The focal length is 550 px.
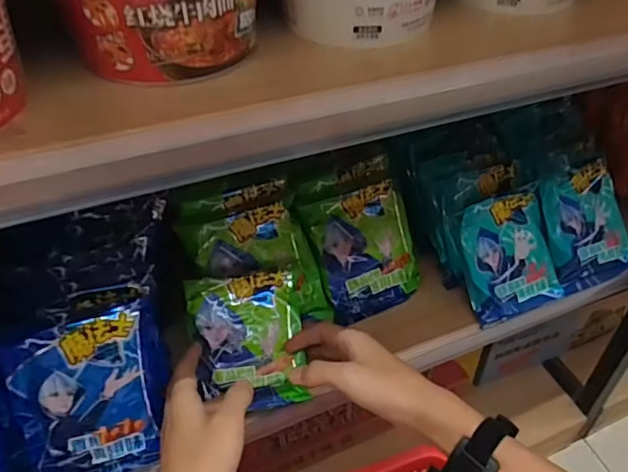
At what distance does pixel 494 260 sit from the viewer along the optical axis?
613 mm

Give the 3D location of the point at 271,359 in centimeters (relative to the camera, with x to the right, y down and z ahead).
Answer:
(-4.3, 12.6, 56.2)

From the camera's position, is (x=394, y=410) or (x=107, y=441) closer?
(x=394, y=410)

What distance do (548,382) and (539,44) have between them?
645 millimetres

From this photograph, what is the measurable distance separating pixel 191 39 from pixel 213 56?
0.02 meters

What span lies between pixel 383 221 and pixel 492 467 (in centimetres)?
30.3

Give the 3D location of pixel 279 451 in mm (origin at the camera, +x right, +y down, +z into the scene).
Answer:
(-47, 298, 753)

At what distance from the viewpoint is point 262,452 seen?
0.74 metres

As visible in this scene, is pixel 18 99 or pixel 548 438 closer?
pixel 18 99

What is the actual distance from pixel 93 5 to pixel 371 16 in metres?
0.17

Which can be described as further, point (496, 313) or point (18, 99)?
point (496, 313)

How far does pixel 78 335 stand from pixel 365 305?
0.979ft

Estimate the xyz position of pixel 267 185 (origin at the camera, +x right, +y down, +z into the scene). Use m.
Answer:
(-0.050, -0.055, 0.600)

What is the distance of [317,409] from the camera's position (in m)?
0.54

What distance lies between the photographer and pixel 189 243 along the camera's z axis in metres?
0.59

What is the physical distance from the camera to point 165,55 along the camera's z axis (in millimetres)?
345

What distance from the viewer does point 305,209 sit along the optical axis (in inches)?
23.93

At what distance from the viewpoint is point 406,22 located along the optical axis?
0.40 meters

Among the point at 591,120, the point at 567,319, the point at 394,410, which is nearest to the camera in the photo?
the point at 394,410

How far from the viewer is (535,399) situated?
91.6 centimetres

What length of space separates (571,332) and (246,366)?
0.60m

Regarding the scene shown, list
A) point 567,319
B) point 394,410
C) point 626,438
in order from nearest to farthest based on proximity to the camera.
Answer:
point 394,410 < point 567,319 < point 626,438

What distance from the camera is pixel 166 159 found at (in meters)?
0.35
